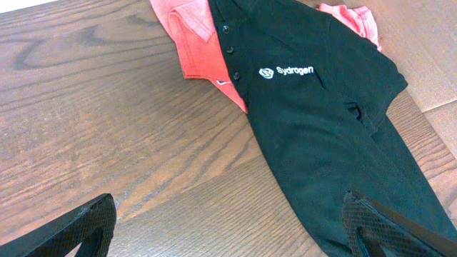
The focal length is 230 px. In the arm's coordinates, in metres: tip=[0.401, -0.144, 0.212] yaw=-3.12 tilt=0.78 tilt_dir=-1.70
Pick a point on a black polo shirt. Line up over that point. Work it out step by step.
Black polo shirt: at (318, 83)
Going straight down, the gripper lands at: (202, 210)
Offset right in the image: about 0.169 m
Offset up in the image: about 0.185 m
Image right, in the arm's axes = (cos(yaw), sin(yaw)) = (cos(-3.12), sin(-3.12)) = (-1.000, -0.022)
Image up, in the arm's axes = (-sin(yaw), cos(yaw)) = (0.022, -1.000)
Move = offset right * image right + offset up * image up = 0.169 * (-1.000, -0.022) + 0.185 * (0.022, -1.000) = (-0.165, -0.189) m
Goal = tip + move = (0.401, -0.144) + (-0.165, -0.189) = (0.236, -0.333) m
Length of the move = sqrt((-0.165)^2 + (-0.189)^2) = 0.251 m
Lined up before moving (within 0.02 m)? 0.251 >= 0.02, so no
